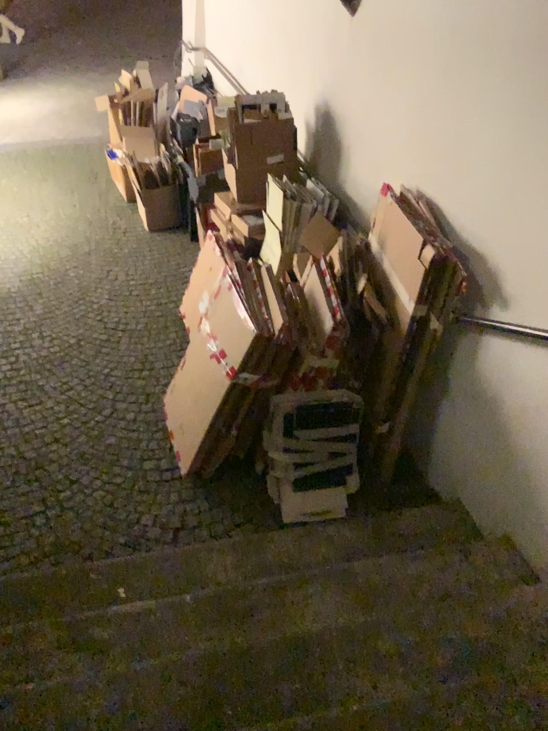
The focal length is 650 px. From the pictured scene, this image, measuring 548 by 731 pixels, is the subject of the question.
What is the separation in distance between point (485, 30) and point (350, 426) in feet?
5.26

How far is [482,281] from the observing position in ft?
7.88

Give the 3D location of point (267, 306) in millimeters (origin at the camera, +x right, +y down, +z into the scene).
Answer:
(-28, -260, 2854)

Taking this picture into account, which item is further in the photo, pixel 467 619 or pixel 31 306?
pixel 31 306

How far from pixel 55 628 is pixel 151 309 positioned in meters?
2.51

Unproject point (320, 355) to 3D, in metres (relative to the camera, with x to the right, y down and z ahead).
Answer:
(0.20, -0.04, 2.78)

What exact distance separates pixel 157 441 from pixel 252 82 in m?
2.99

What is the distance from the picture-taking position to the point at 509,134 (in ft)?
6.87

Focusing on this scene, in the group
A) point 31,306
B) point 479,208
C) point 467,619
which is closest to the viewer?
point 467,619

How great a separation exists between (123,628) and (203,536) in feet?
2.20

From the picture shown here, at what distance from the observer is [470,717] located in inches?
65.8

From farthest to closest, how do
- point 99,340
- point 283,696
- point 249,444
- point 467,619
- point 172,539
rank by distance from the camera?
1. point 99,340
2. point 249,444
3. point 172,539
4. point 467,619
5. point 283,696

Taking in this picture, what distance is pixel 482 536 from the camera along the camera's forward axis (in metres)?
2.62

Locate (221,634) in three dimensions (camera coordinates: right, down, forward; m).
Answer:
(-0.17, 0.87, 2.10)

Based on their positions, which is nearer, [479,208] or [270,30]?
[479,208]

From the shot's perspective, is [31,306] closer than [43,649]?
No

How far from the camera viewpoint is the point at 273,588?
7.67 ft

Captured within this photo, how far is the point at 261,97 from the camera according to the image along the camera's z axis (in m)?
3.90

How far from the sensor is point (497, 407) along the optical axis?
240cm

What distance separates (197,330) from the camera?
3.49 meters

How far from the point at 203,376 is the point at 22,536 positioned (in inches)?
42.1

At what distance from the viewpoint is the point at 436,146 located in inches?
100

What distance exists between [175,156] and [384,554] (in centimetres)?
356
